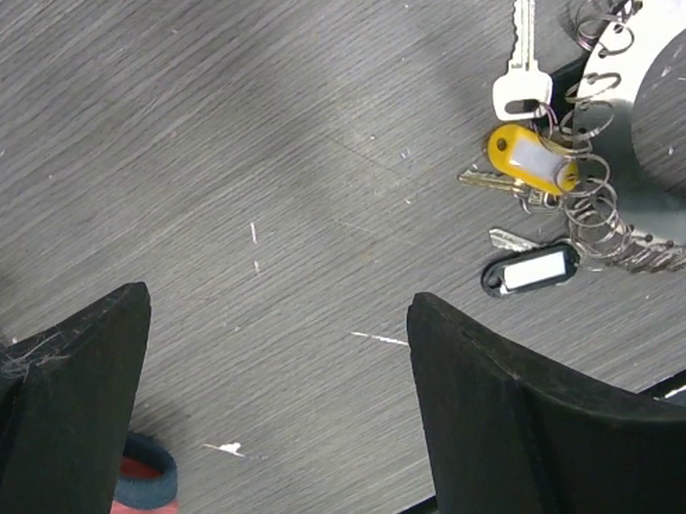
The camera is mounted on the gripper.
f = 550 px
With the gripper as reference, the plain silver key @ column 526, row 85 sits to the right.
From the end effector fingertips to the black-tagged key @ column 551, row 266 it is 7.2 inches.
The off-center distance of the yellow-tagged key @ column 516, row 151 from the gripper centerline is 4.2 inches to the right.
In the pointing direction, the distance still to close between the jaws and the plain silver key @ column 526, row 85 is 4.8 inches.
